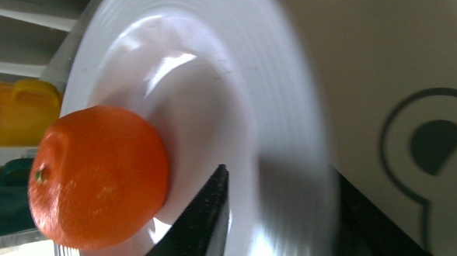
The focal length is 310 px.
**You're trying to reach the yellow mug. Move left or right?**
left

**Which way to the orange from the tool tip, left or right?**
left

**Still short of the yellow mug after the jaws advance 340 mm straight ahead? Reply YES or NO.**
NO

